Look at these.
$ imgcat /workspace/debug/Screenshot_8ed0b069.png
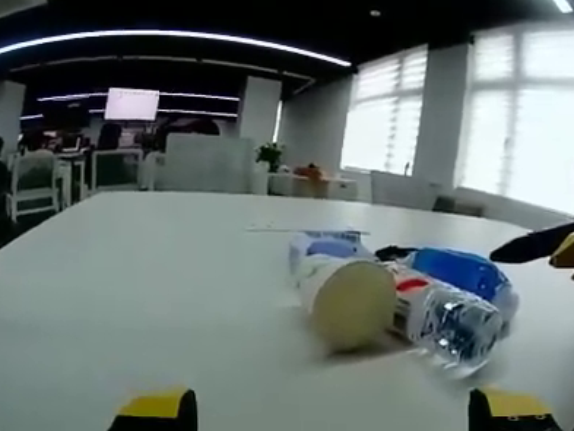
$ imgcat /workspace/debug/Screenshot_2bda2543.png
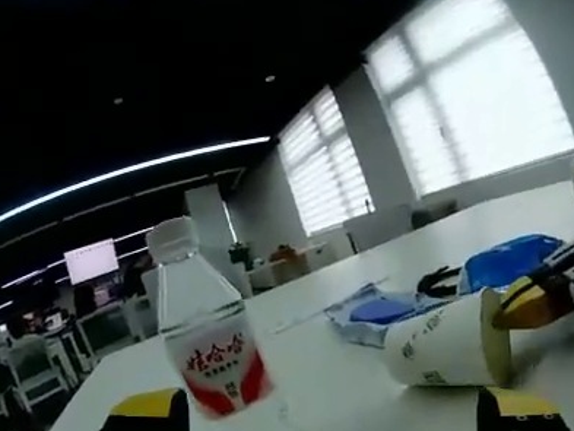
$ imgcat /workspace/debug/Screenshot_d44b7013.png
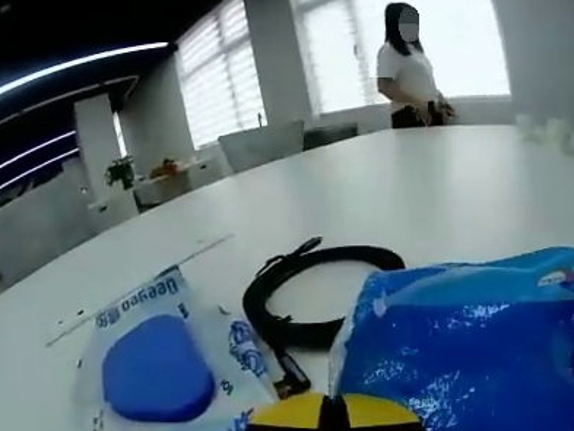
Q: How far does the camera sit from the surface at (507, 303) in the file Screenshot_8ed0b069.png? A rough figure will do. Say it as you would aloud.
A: twenty-six centimetres
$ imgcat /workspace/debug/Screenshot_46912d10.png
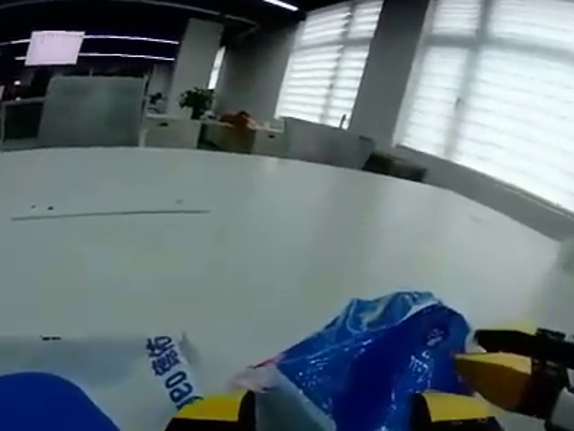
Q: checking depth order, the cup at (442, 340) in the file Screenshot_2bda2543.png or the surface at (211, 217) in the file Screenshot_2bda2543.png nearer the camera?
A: the cup at (442, 340) in the file Screenshot_2bda2543.png
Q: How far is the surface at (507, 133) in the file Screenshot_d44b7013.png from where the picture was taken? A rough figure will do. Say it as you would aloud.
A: eighty-one centimetres
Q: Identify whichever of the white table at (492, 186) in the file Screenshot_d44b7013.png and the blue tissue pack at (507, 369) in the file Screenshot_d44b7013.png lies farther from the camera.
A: the white table
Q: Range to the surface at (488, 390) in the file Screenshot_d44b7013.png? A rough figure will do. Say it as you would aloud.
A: eight centimetres
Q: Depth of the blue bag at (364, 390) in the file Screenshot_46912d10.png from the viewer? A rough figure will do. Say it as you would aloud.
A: twelve centimetres
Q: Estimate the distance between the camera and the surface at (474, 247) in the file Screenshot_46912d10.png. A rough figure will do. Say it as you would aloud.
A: forty-nine centimetres
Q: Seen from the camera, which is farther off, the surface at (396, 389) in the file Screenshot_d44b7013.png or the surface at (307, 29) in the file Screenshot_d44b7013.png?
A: the surface at (307, 29) in the file Screenshot_d44b7013.png
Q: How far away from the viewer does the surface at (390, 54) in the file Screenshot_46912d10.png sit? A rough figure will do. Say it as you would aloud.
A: two hundred forty-seven centimetres
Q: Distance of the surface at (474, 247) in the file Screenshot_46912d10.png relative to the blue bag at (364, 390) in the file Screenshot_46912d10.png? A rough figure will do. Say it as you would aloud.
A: forty-eight centimetres
